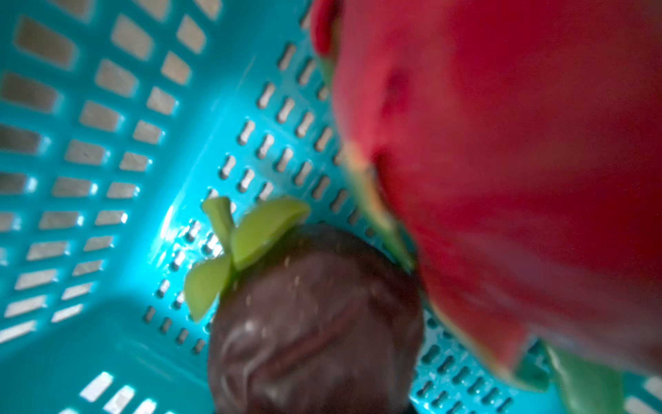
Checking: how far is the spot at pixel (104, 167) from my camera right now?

84 millimeters

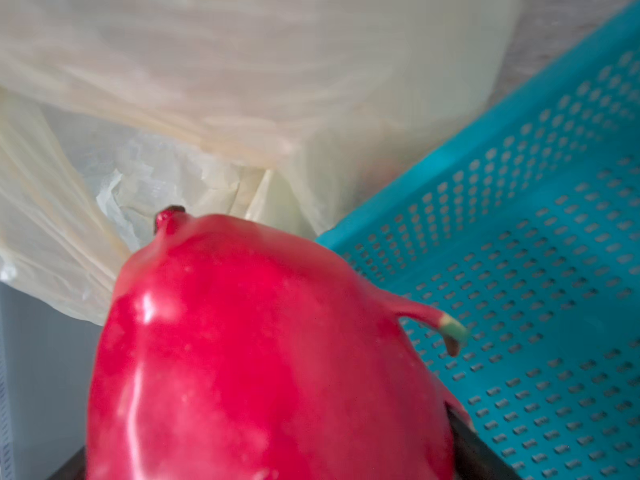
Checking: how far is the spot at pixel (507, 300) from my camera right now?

232 millimeters

